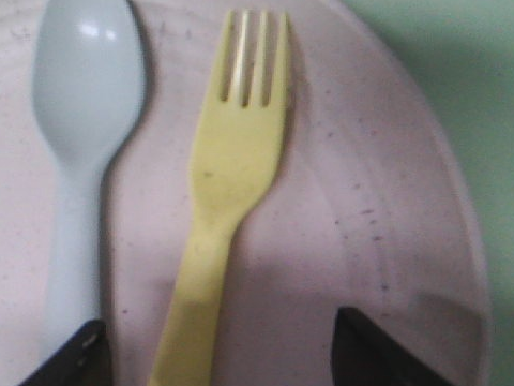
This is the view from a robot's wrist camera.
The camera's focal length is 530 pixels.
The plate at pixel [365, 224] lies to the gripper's right.
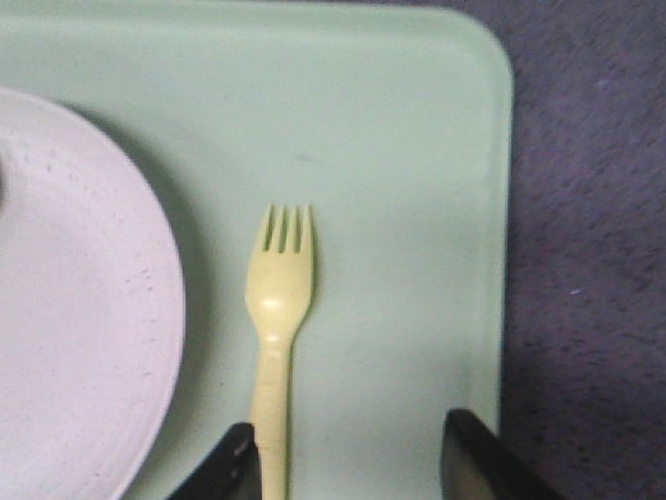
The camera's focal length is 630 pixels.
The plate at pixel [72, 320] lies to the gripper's left.
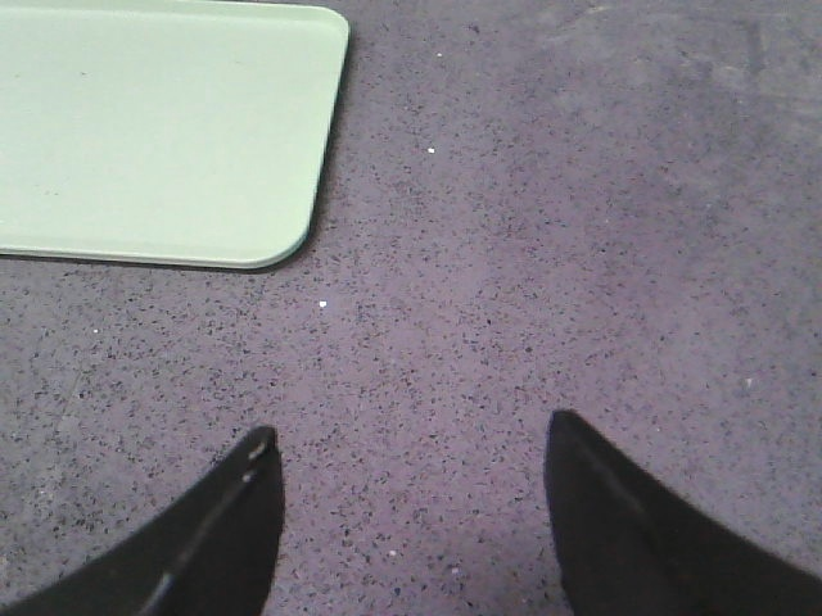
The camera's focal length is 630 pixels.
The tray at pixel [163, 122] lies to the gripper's left.
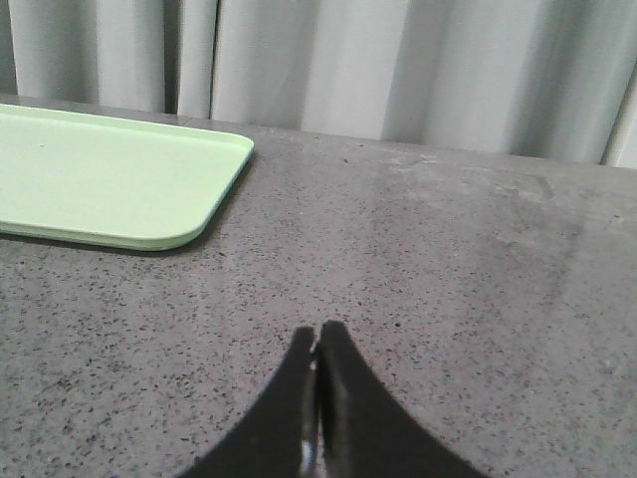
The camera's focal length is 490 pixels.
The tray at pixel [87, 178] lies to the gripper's left.
